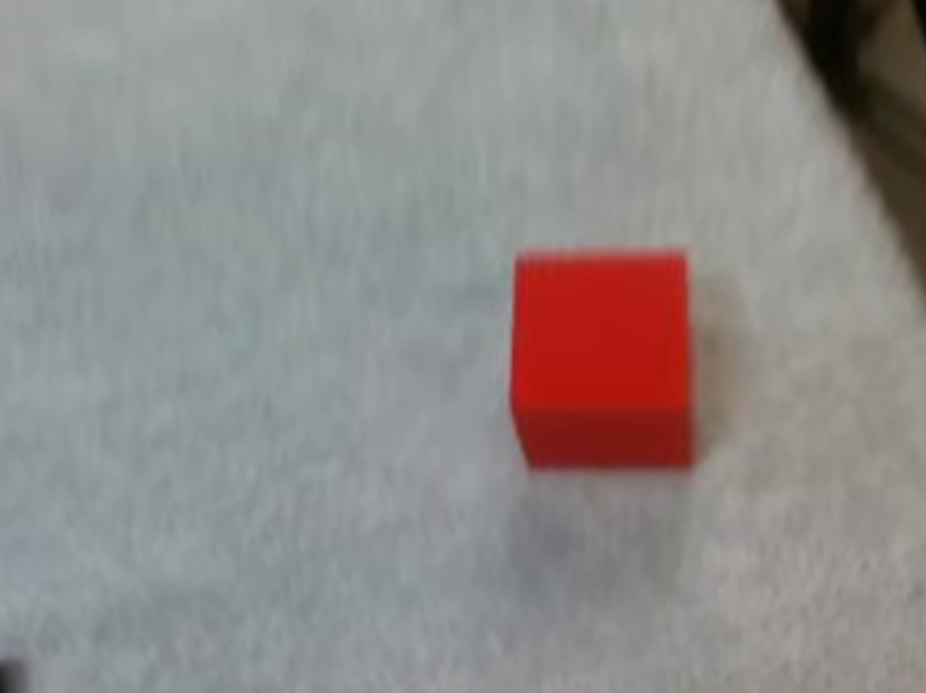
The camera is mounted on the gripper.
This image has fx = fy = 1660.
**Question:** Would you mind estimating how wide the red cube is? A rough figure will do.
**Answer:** 3 centimetres.

